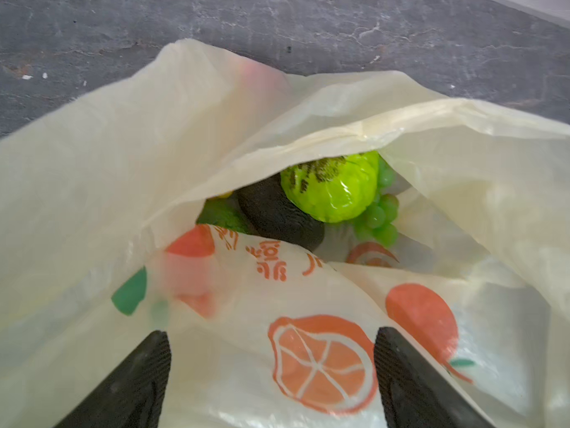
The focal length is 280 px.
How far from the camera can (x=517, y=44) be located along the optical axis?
1.363ft

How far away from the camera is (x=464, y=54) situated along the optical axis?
1.255 ft

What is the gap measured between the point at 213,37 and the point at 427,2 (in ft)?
1.01

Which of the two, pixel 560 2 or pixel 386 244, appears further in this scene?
pixel 560 2

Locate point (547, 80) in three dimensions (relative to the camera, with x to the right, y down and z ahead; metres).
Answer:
(0.388, -0.187, 0.420)

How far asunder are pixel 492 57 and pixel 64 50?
531mm

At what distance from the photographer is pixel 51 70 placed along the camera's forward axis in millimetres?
242

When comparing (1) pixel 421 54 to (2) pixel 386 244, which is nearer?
(2) pixel 386 244

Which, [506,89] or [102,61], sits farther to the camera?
[506,89]

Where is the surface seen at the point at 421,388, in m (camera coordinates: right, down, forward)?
(0.033, 0.039, 0.072)

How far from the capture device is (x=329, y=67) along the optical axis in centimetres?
32.1

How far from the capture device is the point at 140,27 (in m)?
0.27

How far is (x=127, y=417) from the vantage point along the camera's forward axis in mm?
70

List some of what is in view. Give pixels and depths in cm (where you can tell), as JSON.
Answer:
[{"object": "bumpy green fruit", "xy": [332, 190], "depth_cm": 18.9}, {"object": "dark avocado", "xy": [276, 217]}]

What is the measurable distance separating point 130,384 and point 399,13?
0.46 metres

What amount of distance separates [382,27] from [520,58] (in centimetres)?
22.9

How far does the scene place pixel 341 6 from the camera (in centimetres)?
34.0

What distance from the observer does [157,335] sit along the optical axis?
8.7cm
